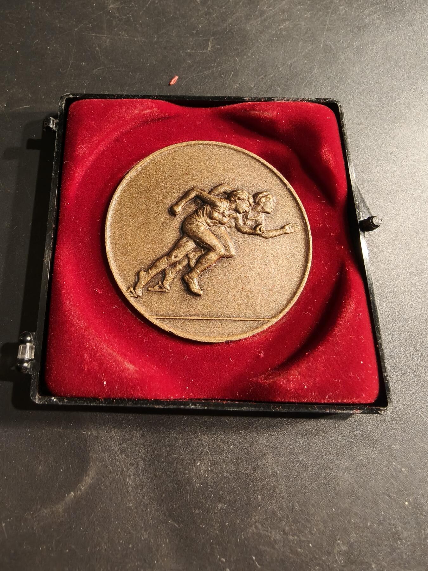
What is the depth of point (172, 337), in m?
0.11
